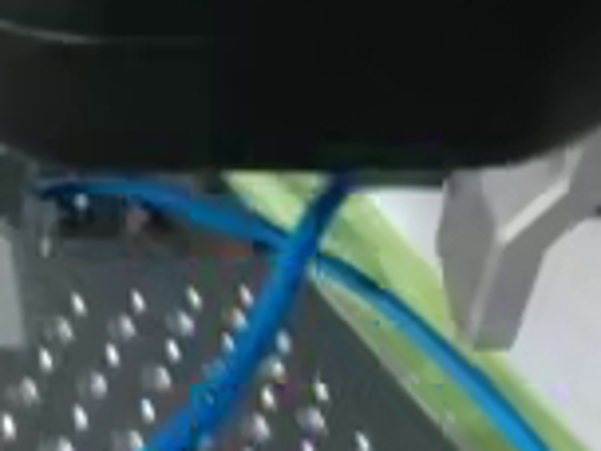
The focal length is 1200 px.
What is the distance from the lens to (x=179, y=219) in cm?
37.3

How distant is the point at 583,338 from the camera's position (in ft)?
1.43

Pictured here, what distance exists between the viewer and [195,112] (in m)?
0.09

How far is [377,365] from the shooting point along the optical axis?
35.7 centimetres

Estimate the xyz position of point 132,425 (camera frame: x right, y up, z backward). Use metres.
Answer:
(-0.040, -0.048, -0.286)

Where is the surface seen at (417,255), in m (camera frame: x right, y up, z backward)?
(0.039, -0.010, -0.414)

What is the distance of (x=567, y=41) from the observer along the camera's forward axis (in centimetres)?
8.6

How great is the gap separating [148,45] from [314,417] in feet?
0.83

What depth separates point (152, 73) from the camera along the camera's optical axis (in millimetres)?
85

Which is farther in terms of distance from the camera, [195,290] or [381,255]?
[381,255]

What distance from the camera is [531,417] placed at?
374mm

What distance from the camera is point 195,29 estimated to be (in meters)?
0.08

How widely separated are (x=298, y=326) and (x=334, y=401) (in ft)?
0.10

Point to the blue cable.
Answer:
(235, 389)

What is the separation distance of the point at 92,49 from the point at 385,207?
350mm

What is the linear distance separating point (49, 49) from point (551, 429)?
12.39 inches

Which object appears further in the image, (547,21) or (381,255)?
(381,255)
